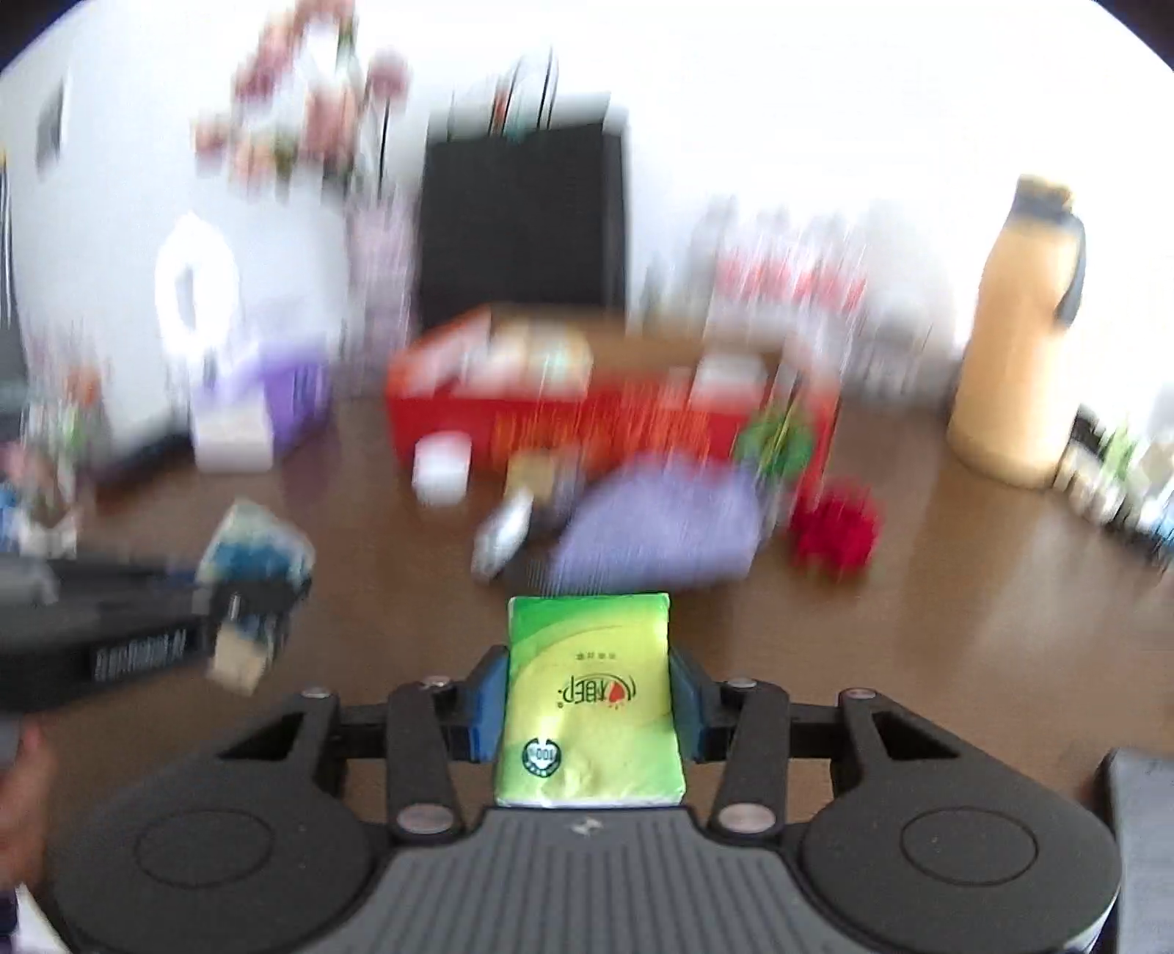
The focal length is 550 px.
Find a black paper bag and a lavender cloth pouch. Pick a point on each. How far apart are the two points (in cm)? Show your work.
Black paper bag: pixel (519, 220), depth ≈ 56.7 cm
Lavender cloth pouch: pixel (662, 525), depth ≈ 29.0 cm
Offset in the image plane ≈ 37.8 cm
Depth offset = 56.7 - 29.0 = 27.7 cm
Distance = sqrt(offset in the image plane^2 + depth offset^2) = sqrt(37.8^2 + 27.7^2) = 46.9 cm
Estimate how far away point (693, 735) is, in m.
0.094
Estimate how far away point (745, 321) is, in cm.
61.0
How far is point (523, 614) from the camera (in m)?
0.127
